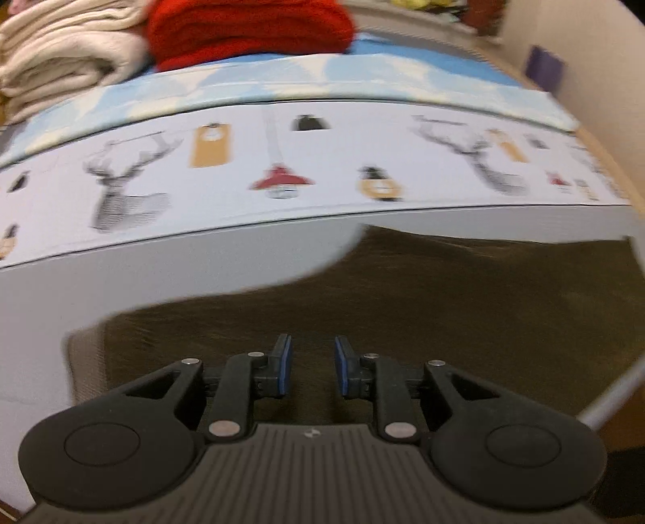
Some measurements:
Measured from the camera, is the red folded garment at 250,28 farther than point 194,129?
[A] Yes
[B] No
A

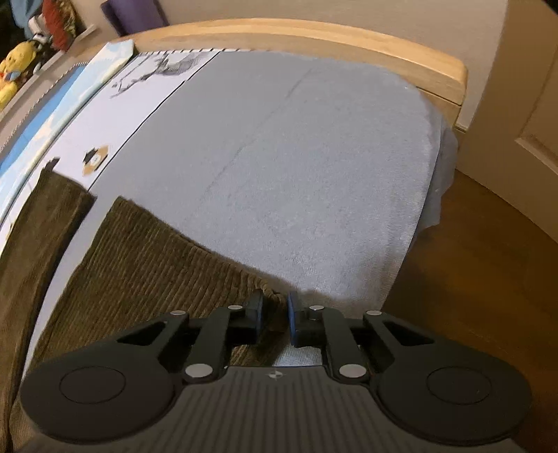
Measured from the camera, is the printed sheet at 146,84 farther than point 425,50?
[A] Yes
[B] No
A

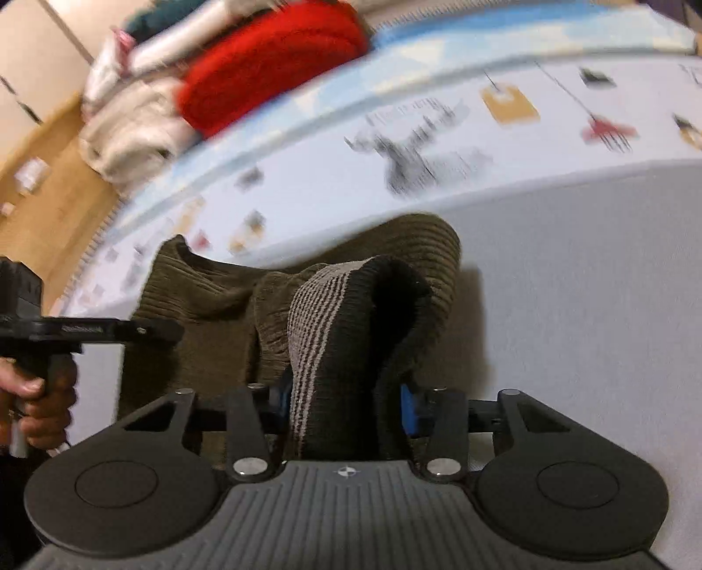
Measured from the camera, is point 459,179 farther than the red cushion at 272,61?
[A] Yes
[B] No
B

